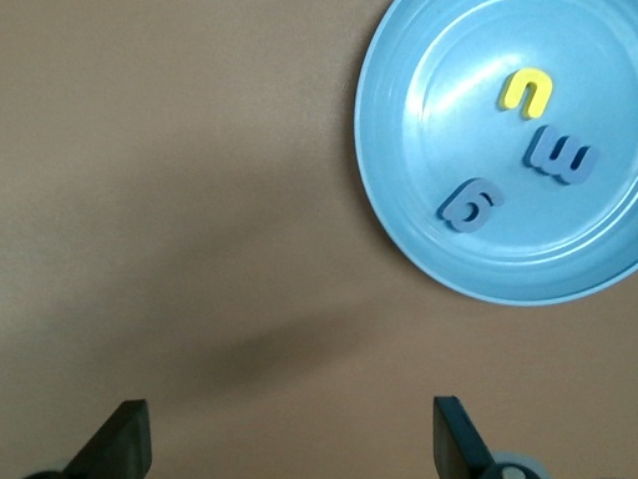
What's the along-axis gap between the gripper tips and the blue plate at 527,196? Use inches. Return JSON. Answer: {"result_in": 4.7}
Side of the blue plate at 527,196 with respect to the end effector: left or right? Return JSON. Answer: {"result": "right"}
